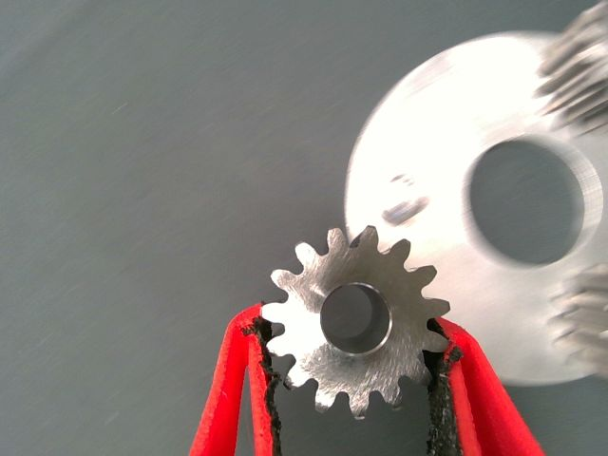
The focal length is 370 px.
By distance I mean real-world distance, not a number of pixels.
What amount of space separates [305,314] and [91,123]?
0.128 m

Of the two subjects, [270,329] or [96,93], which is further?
[96,93]

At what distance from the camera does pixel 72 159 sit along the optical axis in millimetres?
148

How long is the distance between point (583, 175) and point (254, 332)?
14.2cm

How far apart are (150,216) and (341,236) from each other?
0.096 m

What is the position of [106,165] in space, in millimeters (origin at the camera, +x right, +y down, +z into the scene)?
(-82, -27, 147)

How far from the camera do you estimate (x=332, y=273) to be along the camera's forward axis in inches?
3.17

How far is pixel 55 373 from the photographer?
0.459 ft

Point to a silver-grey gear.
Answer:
(355, 320)

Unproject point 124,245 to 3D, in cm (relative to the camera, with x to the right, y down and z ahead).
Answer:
(-7.3, 0.5, 14.5)

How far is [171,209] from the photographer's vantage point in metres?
0.146

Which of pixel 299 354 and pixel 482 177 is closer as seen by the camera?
pixel 299 354

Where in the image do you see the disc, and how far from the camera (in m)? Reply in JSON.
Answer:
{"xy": [436, 142], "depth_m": 0.141}

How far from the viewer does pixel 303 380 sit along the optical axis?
77 mm

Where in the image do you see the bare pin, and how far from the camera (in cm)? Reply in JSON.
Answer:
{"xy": [403, 206], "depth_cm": 14.0}

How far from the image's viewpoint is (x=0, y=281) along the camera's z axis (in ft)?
0.471

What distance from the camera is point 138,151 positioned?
0.148m

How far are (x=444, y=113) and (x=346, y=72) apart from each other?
0.142 ft

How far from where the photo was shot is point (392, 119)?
142 mm
